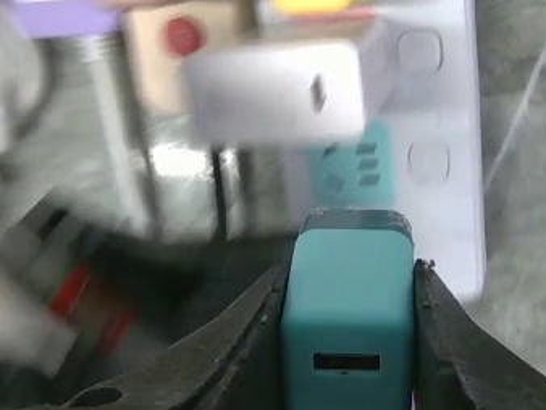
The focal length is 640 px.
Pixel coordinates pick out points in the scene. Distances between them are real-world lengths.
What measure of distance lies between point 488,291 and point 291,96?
150 mm

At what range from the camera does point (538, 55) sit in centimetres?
23.4

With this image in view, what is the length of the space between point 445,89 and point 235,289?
4.04 inches

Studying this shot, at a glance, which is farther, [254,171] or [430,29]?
[254,171]

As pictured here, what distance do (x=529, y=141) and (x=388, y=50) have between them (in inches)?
3.02

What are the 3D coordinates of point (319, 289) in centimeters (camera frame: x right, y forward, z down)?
(0.9, 12.5, 1.7)

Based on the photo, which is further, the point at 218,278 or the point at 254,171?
the point at 254,171

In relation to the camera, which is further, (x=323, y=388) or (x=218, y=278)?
(x=218, y=278)

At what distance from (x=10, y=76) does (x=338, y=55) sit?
183mm

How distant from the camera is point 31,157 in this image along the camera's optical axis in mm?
336

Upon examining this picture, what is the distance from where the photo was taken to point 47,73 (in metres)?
0.314

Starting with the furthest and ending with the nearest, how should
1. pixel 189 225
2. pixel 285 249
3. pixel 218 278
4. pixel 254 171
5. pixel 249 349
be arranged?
1. pixel 189 225
2. pixel 254 171
3. pixel 285 249
4. pixel 218 278
5. pixel 249 349

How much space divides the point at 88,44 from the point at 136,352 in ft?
0.590

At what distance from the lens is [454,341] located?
94 mm

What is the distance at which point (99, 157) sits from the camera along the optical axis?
322 mm

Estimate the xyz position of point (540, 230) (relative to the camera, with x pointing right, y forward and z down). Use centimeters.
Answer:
(11.5, 26.0, 1.1)

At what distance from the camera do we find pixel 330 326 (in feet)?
0.391

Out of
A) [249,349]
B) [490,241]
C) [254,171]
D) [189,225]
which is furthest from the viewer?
[189,225]

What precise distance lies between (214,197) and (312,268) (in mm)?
181

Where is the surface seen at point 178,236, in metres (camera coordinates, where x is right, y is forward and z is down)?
(-0.046, 0.325, 0.016)

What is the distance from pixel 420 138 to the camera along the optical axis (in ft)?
0.763

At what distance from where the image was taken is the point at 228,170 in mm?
301

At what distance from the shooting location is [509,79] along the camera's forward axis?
0.242m
